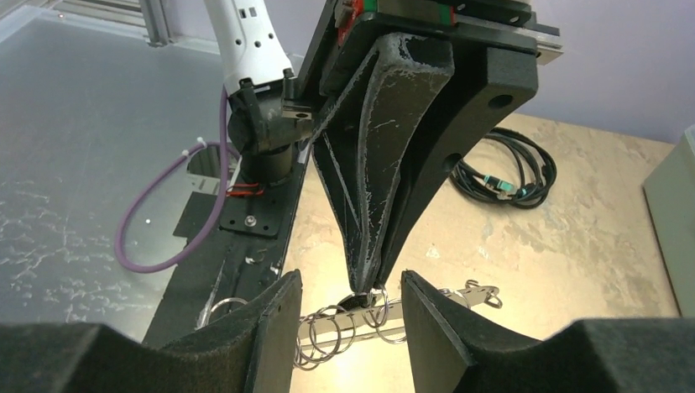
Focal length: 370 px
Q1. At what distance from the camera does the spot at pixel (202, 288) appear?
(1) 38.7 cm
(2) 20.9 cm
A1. (1)

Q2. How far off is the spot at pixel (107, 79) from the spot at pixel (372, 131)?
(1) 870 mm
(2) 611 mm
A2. (2)

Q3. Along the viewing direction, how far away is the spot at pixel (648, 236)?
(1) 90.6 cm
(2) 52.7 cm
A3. (2)

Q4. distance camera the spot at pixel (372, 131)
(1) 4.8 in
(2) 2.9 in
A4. (1)

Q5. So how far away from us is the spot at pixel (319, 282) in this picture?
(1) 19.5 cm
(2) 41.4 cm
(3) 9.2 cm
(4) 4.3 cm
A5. (2)

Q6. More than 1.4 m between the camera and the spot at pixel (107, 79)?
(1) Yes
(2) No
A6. (2)

